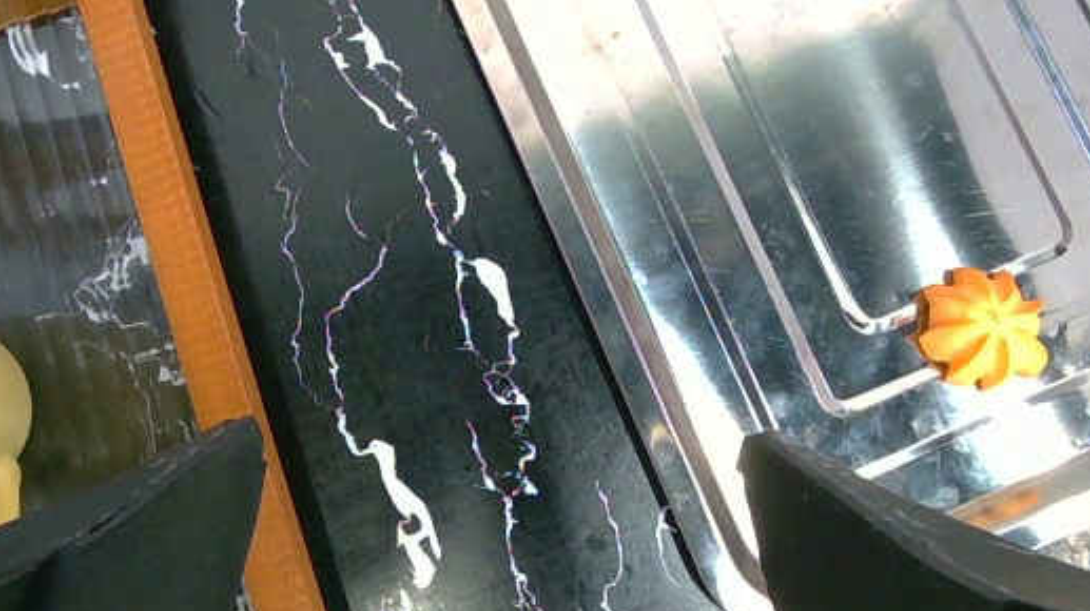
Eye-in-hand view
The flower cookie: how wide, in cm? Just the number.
4.0
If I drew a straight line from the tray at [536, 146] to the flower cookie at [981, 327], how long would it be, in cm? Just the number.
16.4
